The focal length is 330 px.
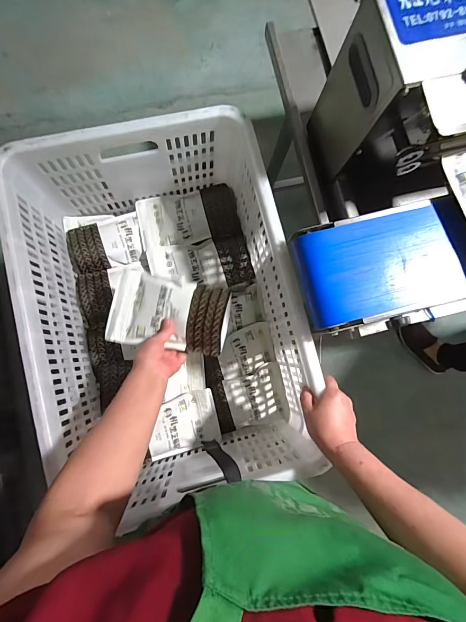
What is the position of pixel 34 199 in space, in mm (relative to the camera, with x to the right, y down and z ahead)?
(-354, -198, 592)

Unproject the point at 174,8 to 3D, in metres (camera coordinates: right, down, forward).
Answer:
(-0.231, -1.193, 1.312)

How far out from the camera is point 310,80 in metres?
0.663

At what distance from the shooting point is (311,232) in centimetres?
48.7

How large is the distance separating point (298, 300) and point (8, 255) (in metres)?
0.444

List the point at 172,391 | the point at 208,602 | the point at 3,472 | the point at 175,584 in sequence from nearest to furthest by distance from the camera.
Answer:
1. the point at 208,602
2. the point at 175,584
3. the point at 172,391
4. the point at 3,472

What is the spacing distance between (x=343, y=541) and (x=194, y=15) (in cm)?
173.2

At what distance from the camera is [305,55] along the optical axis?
25.84 inches

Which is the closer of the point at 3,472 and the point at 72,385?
the point at 72,385

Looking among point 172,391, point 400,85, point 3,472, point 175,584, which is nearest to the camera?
point 175,584

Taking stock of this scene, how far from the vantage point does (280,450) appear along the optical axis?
59.1 cm

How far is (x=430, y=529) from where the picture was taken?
0.342 meters

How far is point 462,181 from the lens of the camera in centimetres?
45.7

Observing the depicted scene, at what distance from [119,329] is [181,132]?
1.183ft

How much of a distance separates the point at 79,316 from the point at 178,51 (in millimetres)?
1214

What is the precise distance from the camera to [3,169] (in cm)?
50.7

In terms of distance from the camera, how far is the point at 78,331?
66.8cm

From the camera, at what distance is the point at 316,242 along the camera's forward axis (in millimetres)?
482

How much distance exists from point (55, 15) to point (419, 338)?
6.294 feet

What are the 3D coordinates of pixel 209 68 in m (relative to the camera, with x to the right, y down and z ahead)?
(-0.091, -0.960, 1.318)

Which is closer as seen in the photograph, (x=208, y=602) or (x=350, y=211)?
(x=208, y=602)

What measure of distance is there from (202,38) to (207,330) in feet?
4.408

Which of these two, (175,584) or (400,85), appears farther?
(400,85)
